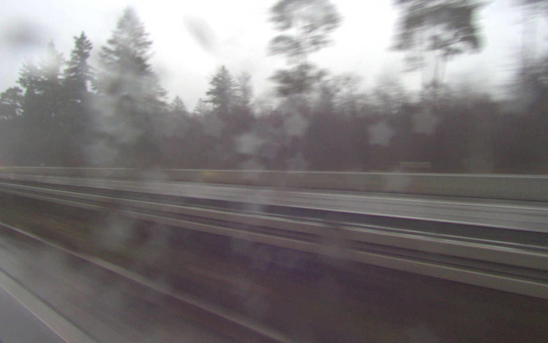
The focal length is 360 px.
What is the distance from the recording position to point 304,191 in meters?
4.02

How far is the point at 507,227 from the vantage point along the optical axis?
3309 mm

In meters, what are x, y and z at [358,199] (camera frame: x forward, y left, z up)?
(3.70, -0.86, -0.27)

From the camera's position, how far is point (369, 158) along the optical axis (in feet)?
11.6

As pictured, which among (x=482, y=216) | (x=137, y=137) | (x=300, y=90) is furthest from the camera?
(x=137, y=137)

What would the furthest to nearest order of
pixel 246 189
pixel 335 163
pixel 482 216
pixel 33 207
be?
pixel 33 207, pixel 246 189, pixel 335 163, pixel 482 216

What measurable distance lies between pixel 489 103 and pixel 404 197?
100 feet

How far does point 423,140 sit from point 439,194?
27.5 meters

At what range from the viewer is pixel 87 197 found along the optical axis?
7296mm

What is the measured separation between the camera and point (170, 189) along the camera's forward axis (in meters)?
5.89

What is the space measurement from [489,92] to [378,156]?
24.8 meters

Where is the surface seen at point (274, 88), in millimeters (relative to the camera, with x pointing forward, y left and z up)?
(37989, -72, 8466)

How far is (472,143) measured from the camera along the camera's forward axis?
1171 inches

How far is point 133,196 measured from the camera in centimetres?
739

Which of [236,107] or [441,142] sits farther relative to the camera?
[236,107]

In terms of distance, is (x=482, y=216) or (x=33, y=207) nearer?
(x=482, y=216)

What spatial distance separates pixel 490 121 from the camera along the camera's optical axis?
78.9 ft

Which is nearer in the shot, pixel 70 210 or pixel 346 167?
pixel 346 167

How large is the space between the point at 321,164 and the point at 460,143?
84.4 feet

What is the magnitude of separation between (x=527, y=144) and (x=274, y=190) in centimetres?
2556

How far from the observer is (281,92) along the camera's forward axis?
36205mm

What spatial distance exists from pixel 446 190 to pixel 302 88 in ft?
106

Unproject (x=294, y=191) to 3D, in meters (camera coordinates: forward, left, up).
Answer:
(4.06, -0.24, -0.21)
